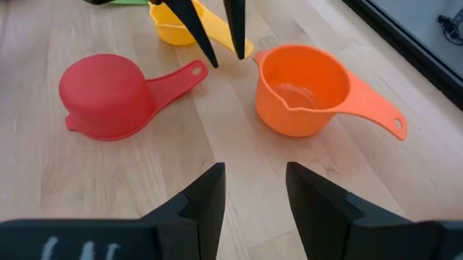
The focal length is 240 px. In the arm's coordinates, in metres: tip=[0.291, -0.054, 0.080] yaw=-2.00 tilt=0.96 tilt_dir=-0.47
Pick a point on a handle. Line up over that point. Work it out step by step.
Handle: pixel (365, 105)
Spot straight below the gripper: (238, 220)
Offset right in the picture ≈ 0.107 m
Offset up in the picture ≈ 0.086 m
Picture right, in the arm's axes = (cos(yaw), sin(yaw)) = (cos(-2.00), sin(-2.00)) = (-0.416, -0.909)
Picture up, in the arm's axes = (-sin(yaw), cos(yaw)) = (0.909, -0.416)
Move = offset right · picture right + offset up · picture up = 0.107 · (-0.416, -0.909) + 0.086 · (0.909, -0.416) = (0.034, -0.133) m
Target = tip + move = (0.291, -0.054) + (0.034, -0.133) = (0.325, -0.187) m
Length of the move = √(0.034² + (-0.133)²) = 0.137 m
Lined up already (within 0.02 m)? 0.137 ≥ 0.02, so no
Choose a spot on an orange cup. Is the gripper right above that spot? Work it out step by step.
Orange cup: pixel (309, 89)
Spot straight below the gripper: (238, 220)
Offset right in the picture ≈ 0.078 m
Offset up in the picture ≈ 0.137 m
Picture right, in the arm's axes = (cos(yaw), sin(yaw)) = (cos(-2.00), sin(-2.00)) = (-0.416, -0.909)
Picture up, in the arm's axes = (-sin(yaw), cos(yaw)) = (0.909, -0.416)
Move = offset right · picture right + offset up · picture up = 0.078 · (-0.416, -0.909) + 0.137 · (0.909, -0.416) = (0.092, -0.128) m
Target = tip + move = (0.291, -0.054) + (0.092, -0.128) = (0.383, -0.182) m
Length of the move = √(0.092² + (-0.128)²) = 0.158 m
Lined up (within 0.02 m)? 0.158 ≥ 0.02, so no
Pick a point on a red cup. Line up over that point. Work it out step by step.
Red cup: pixel (113, 100)
Spot straight below the gripper: (238, 220)
Offset right in the picture ≈ -0.105 m
Offset up in the picture ≈ 0.081 m
Picture right, in the arm's axes = (cos(yaw), sin(yaw)) = (cos(-2.00), sin(-2.00)) = (-0.416, -0.909)
Picture up, in the arm's axes = (-sin(yaw), cos(yaw)) = (0.909, -0.416)
Move = offset right · picture right + offset up · picture up = -0.105 · (-0.416, -0.909) + 0.081 · (0.909, -0.416) = (0.117, 0.062) m
Target = tip + move = (0.291, -0.054) + (0.117, 0.062) = (0.408, 0.008) m
Length of the move = √(0.117² + 0.062²) = 0.132 m
Lined up already (within 0.02 m)? 0.132 ≥ 0.02, so no
